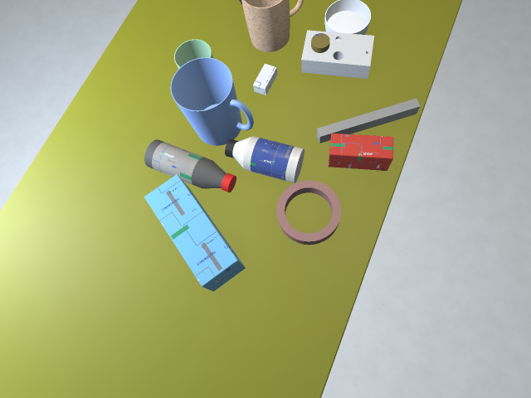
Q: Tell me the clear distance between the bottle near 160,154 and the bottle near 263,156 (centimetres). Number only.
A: 2
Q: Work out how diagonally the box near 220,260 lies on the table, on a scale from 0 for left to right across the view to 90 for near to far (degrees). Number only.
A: 54
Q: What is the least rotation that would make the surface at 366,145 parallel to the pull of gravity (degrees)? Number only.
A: 90
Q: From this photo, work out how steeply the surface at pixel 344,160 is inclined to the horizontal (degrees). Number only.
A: 90
